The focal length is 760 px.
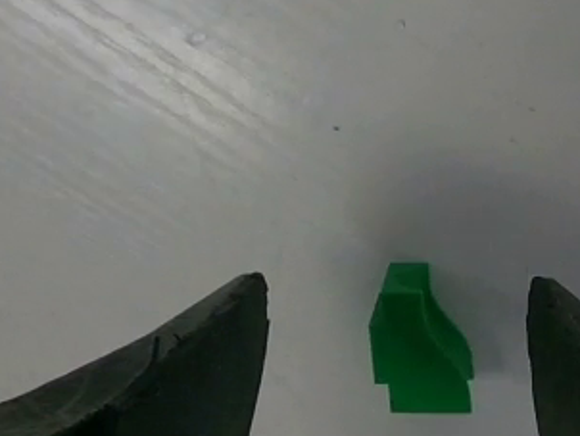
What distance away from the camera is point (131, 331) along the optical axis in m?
0.206

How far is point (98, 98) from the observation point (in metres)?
0.183

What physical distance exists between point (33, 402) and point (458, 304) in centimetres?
11.0

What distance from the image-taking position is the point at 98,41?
0.583ft

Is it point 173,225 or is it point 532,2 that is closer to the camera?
point 532,2

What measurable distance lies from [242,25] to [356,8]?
0.083 ft

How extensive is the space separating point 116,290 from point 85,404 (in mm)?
115

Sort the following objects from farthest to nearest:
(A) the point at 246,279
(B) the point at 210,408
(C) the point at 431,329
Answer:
(C) the point at 431,329 > (A) the point at 246,279 > (B) the point at 210,408

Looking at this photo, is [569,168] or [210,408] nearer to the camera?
[210,408]

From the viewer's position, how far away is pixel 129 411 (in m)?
0.087

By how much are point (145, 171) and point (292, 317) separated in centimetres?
5.0

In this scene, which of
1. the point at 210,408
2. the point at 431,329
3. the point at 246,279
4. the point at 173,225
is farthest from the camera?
the point at 173,225

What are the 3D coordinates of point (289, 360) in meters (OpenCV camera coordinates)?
(0.000, 0.036, 0.196)

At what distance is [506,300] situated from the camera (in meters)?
0.174

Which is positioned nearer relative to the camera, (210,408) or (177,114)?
(210,408)

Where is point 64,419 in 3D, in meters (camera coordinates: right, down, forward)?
(-0.023, 0.021, 0.084)

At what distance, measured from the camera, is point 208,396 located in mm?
114

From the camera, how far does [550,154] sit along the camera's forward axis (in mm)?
158

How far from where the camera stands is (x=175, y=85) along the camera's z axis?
176 millimetres

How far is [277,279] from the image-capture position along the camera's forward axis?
18.8cm

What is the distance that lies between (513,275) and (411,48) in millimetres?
57

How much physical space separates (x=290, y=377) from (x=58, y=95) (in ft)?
0.291

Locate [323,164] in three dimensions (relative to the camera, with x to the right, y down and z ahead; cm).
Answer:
(0.8, -1.2, 17.4)
